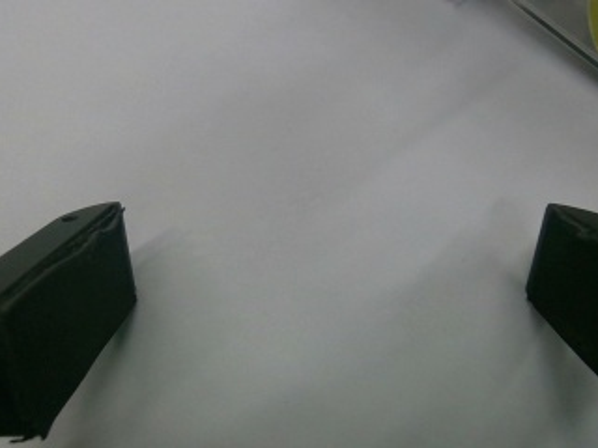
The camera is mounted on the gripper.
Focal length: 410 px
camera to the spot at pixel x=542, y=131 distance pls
115mm.
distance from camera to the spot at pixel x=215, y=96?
120mm.
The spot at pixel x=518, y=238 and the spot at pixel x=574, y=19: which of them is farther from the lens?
The spot at pixel x=574, y=19.
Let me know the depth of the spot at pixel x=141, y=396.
82mm.
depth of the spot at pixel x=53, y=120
108mm.
